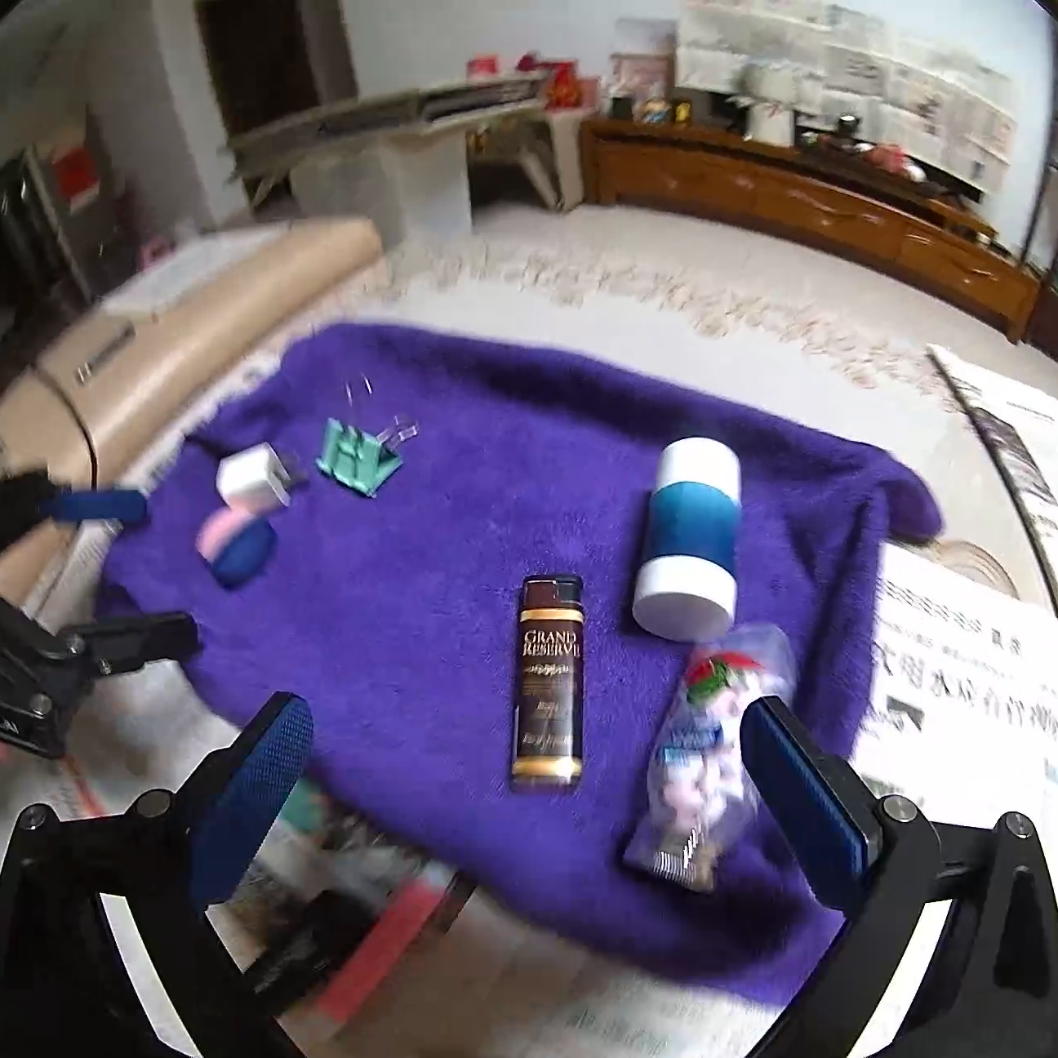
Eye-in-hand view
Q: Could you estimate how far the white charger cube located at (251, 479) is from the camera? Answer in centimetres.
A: ~22.1 centimetres
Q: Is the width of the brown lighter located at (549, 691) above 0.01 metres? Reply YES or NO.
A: YES
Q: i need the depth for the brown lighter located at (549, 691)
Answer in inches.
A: ~6.5 inches
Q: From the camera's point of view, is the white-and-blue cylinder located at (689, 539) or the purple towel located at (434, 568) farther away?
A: The purple towel
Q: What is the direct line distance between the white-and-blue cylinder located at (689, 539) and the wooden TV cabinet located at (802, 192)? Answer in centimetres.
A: ~187.5 centimetres
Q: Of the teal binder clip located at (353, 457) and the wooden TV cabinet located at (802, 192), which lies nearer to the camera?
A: The teal binder clip
